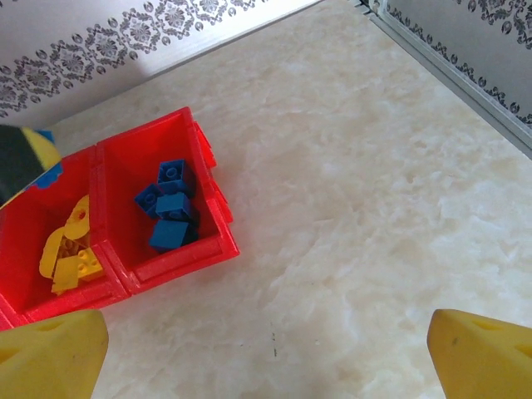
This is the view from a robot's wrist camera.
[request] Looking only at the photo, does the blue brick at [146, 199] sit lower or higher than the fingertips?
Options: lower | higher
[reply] higher
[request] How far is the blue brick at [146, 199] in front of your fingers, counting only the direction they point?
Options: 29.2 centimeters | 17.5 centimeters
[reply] 29.2 centimeters
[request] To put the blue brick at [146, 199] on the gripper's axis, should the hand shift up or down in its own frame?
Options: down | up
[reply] down
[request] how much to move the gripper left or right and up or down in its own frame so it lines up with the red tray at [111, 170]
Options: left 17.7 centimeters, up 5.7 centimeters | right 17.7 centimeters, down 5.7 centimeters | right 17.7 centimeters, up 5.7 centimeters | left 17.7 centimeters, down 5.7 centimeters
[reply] left 17.7 centimeters, down 5.7 centimeters
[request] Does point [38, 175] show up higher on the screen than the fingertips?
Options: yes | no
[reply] yes
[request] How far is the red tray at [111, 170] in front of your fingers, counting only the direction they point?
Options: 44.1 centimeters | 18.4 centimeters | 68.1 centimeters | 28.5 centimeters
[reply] 28.5 centimeters
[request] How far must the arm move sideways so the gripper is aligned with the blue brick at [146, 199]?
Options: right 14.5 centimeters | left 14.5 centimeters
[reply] left 14.5 centimeters
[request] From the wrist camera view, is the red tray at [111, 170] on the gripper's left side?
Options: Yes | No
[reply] Yes
